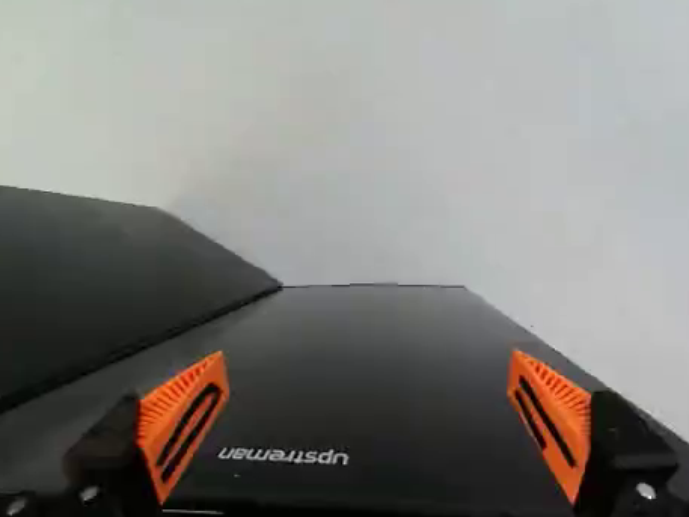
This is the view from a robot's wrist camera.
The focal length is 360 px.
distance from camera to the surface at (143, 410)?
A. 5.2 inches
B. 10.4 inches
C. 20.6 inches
A
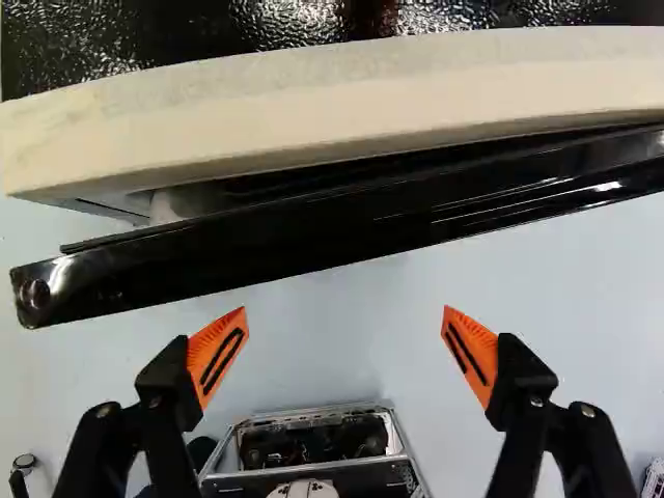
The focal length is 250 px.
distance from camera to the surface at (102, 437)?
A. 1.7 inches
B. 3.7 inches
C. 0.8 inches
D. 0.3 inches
B
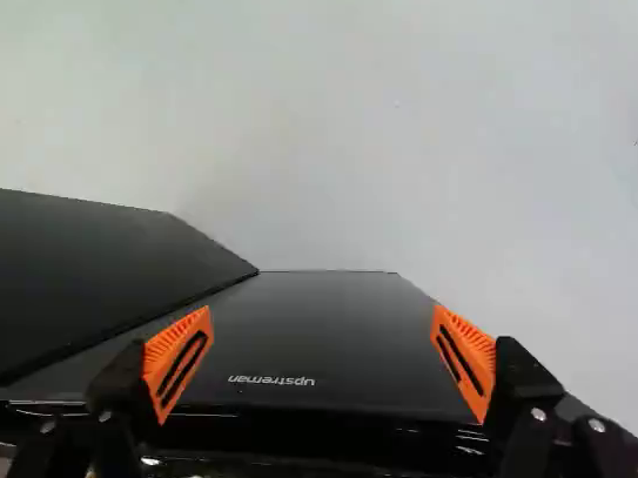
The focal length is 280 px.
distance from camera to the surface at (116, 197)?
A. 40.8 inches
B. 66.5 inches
A
